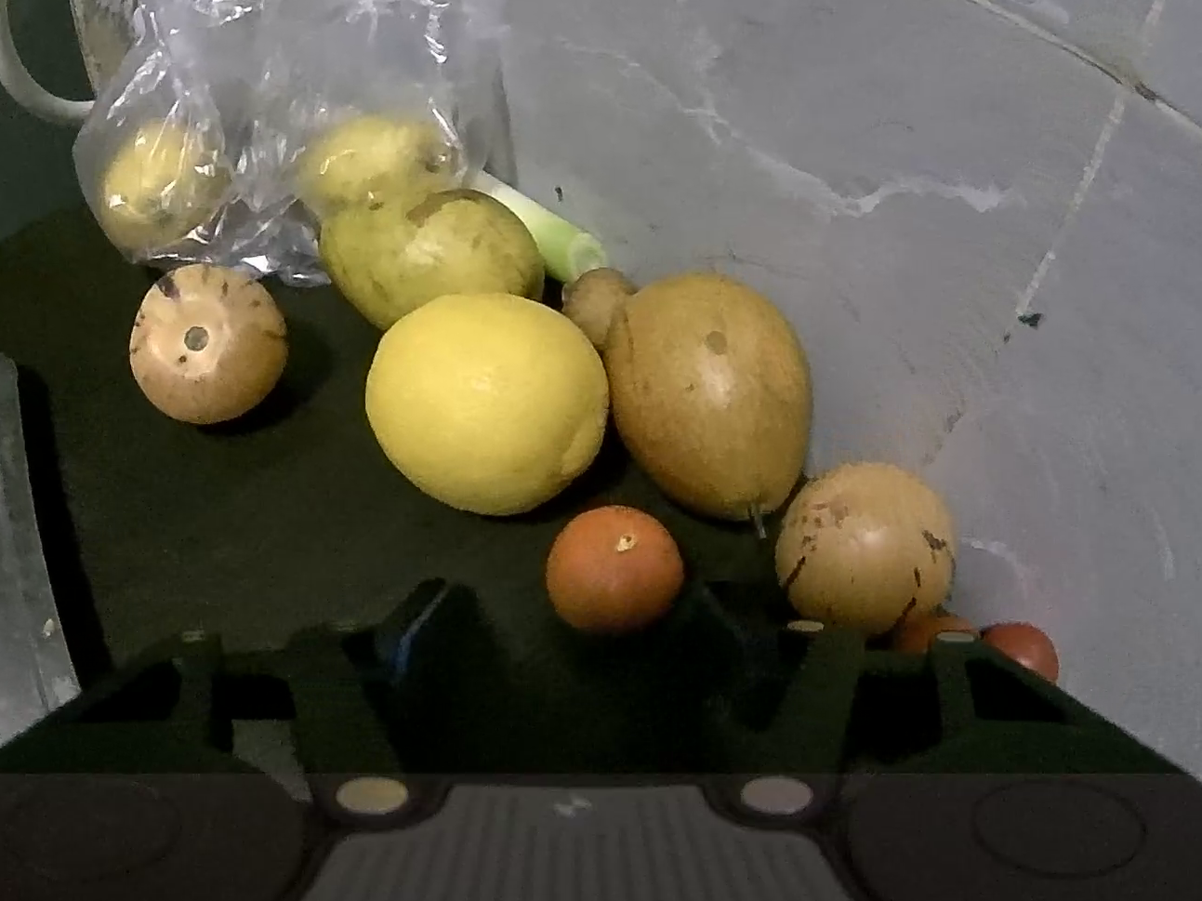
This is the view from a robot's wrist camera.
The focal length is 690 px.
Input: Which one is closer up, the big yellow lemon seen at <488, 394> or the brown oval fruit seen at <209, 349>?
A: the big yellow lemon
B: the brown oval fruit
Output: A: the big yellow lemon
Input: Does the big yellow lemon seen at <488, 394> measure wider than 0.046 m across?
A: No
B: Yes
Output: B: Yes
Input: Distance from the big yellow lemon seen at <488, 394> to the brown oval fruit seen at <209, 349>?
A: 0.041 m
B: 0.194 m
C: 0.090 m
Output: C: 0.090 m
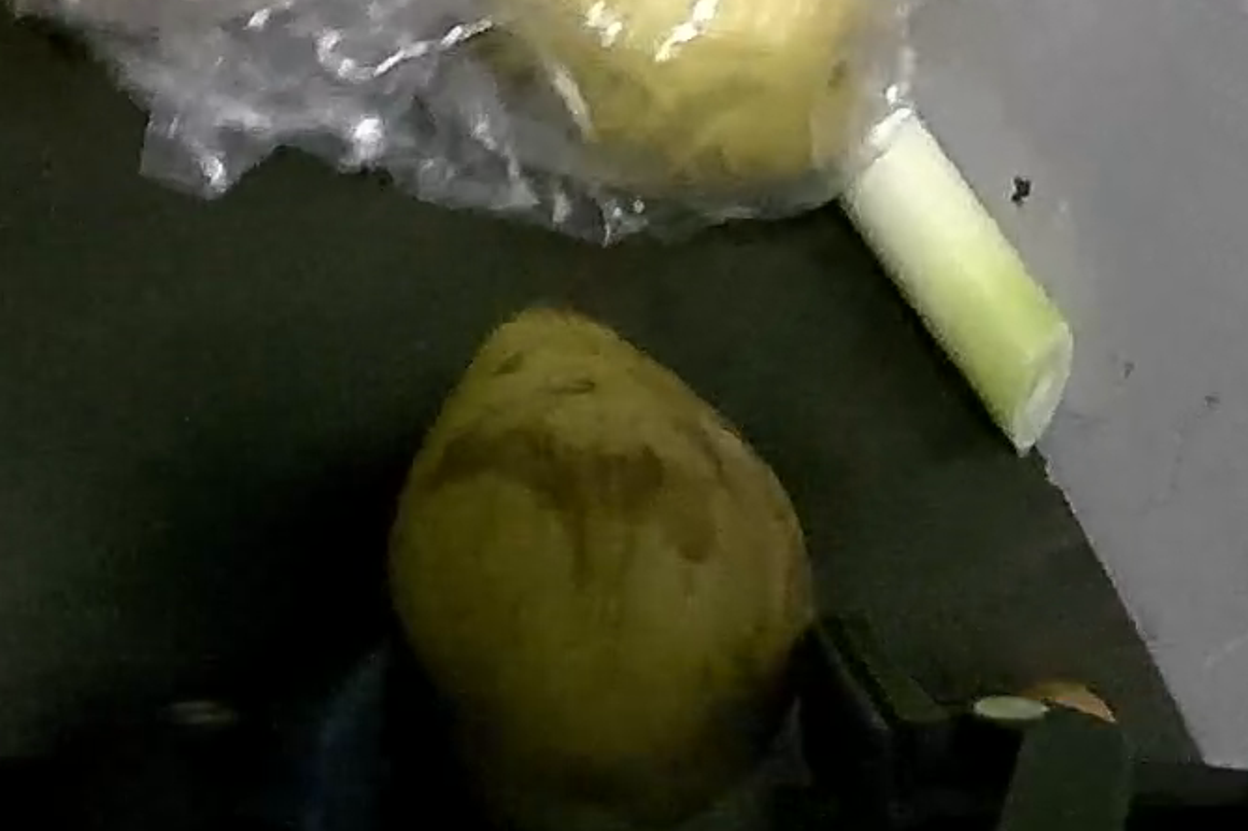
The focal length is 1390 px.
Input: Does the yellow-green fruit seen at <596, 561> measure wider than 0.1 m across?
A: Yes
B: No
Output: B: No
